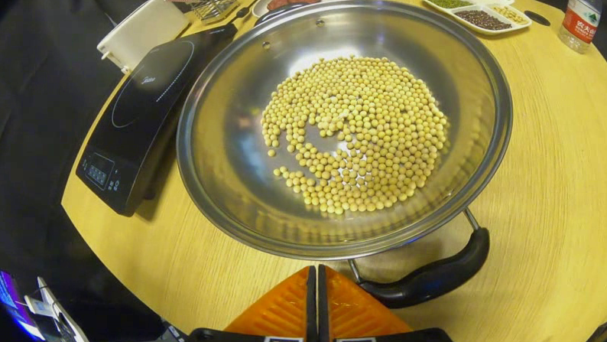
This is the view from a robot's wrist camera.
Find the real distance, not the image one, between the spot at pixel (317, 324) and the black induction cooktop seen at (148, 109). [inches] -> 14 in
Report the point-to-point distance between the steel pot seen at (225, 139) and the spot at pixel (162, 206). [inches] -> 6 in
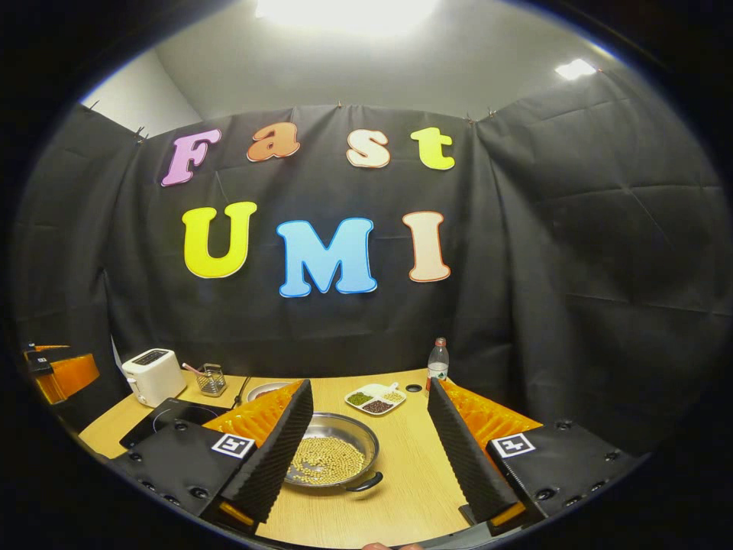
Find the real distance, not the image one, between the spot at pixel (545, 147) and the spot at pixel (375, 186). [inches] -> 26 in
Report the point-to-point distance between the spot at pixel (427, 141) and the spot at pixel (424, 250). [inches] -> 22 in
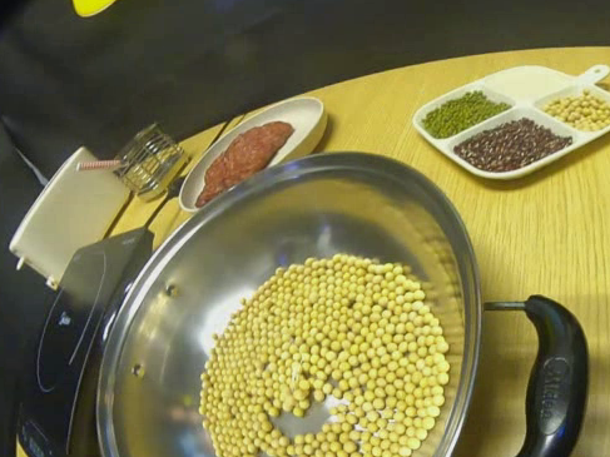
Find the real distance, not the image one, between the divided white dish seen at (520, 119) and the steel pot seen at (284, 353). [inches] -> 11 in
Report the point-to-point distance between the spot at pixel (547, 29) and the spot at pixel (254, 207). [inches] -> 17 in
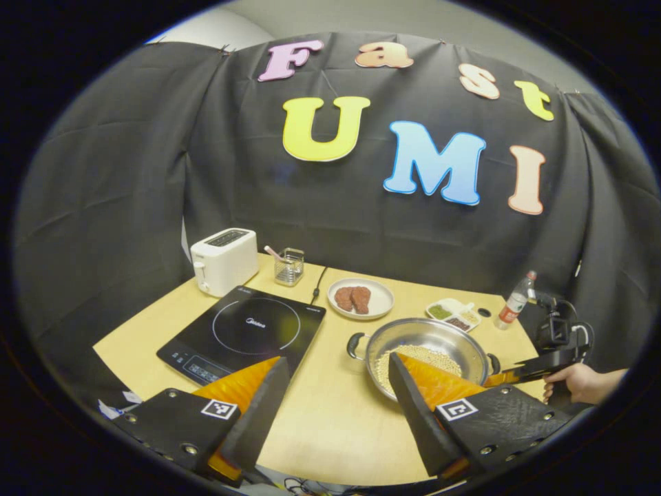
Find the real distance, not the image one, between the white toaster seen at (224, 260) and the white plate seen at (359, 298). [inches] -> 17 in
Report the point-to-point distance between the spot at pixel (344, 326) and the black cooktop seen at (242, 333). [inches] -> 11 in
